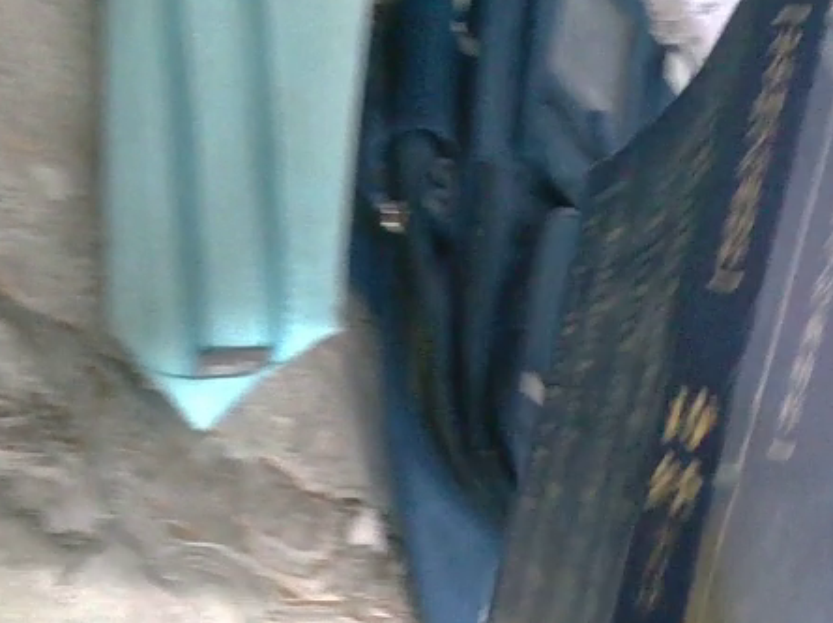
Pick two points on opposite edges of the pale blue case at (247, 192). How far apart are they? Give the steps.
Actual size ≈ 7.5 cm
Edges: (103, 190), (350, 194)
Size in pixels = √((350 - 103)² + (194 - 190)²) = 247 px
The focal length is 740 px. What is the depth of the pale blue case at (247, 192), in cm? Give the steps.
Depth = focal length × actual size / size in pixels = 740 × 7.5 / 247 = 22.5 cm
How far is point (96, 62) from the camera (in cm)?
22.9
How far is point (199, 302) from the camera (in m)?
0.21
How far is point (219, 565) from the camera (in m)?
0.25
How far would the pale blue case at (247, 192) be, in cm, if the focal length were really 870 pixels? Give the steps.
Depth = focal length × actual size / size in pixels = 870 × 7.5 / 247 = 26.4 cm
